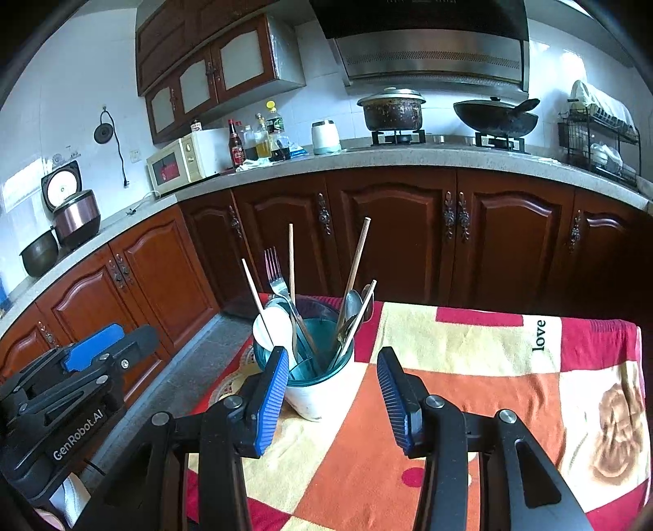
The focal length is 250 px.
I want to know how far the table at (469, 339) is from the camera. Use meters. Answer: 0.360 meters
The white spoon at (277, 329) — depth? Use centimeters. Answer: 31.2 centimeters
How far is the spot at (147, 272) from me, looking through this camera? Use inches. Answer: 36.5 inches
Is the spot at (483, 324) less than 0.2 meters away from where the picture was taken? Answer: nope
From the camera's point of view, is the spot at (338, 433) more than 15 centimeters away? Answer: yep
